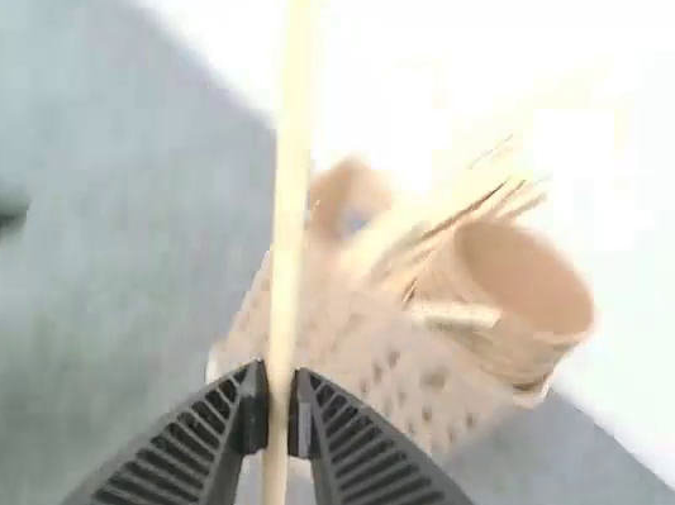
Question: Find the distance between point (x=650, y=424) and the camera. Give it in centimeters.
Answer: About 49.5cm.

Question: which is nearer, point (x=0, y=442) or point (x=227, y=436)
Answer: Point (x=227, y=436).

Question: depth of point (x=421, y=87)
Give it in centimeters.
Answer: About 49.5cm.

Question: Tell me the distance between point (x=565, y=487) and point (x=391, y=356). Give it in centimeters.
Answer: About 23.7cm.

